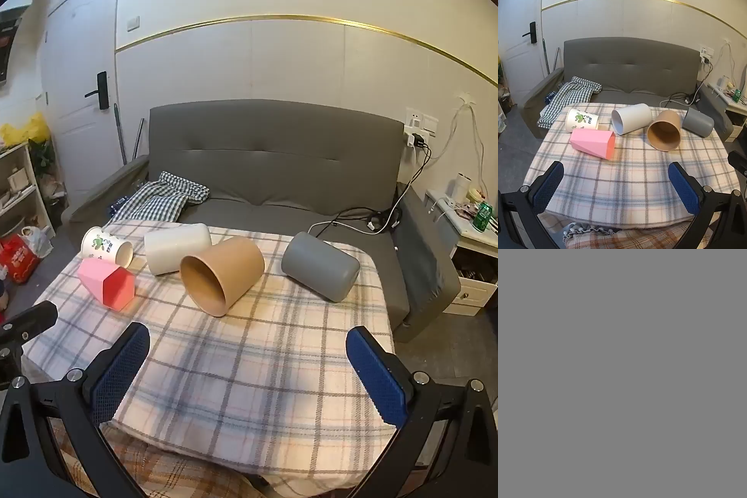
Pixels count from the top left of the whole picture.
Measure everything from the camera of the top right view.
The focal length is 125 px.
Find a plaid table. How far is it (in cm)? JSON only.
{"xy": [620, 182], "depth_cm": 24.2}
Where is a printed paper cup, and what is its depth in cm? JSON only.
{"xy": [582, 120], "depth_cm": 30.8}
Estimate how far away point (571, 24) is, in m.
0.76
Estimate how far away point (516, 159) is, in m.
0.81
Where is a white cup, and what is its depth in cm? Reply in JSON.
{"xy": [631, 118], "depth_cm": 31.4}
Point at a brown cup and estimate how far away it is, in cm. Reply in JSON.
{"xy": [664, 130], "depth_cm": 35.5}
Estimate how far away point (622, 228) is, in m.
0.17
